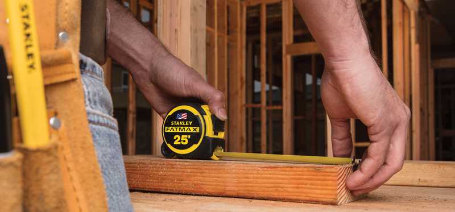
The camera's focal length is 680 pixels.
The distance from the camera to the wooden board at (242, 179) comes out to 87.0 centimeters.
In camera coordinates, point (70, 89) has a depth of 58.3 centimeters.
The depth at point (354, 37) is 80.6 centimeters.
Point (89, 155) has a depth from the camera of 58.5 centimeters.
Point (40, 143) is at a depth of 55.0 centimeters.
